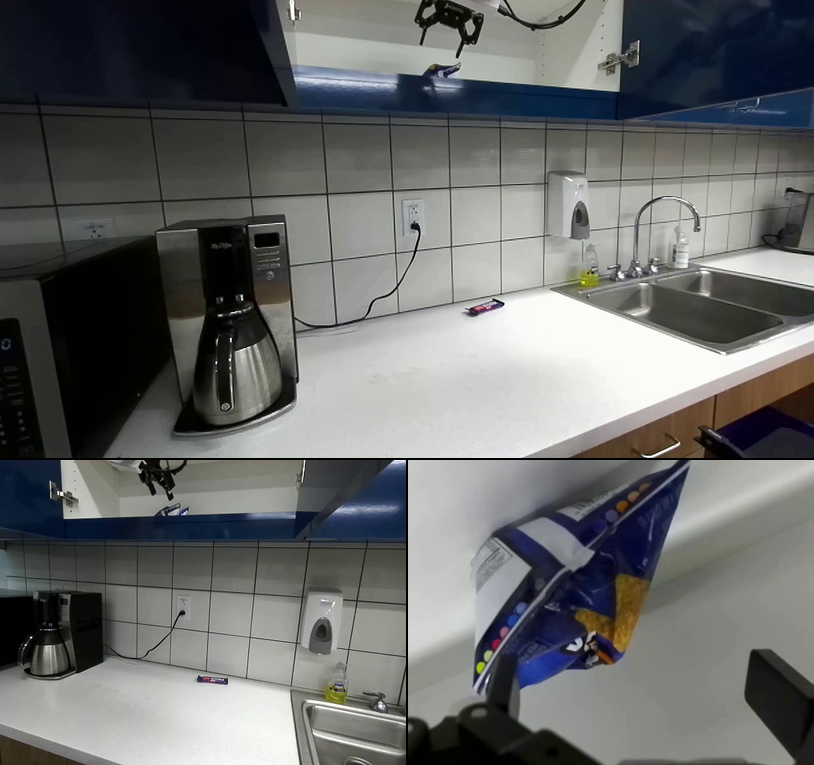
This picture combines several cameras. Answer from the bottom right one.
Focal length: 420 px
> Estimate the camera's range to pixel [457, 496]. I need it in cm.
17.8 centimetres
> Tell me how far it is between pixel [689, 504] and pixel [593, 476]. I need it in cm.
9.1 centimetres
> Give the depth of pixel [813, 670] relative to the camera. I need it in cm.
35.4 centimetres
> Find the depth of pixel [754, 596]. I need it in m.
0.374 metres
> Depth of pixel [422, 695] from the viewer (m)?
0.385 metres
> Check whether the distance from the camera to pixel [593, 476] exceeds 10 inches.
no
